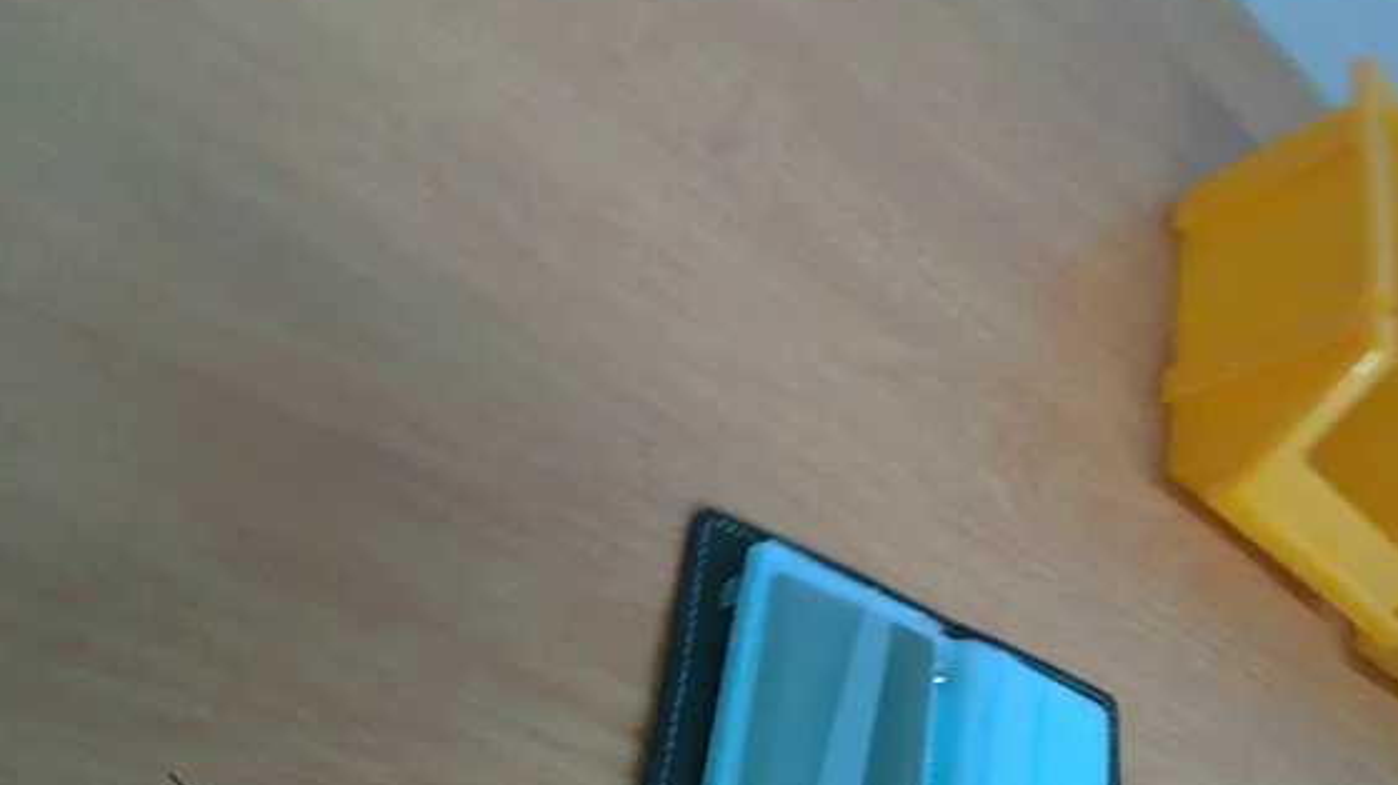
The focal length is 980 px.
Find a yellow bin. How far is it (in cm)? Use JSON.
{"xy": [1334, 373], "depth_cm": 30.4}
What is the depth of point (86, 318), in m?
0.17
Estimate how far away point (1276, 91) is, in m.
0.51
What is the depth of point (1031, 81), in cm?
37.1
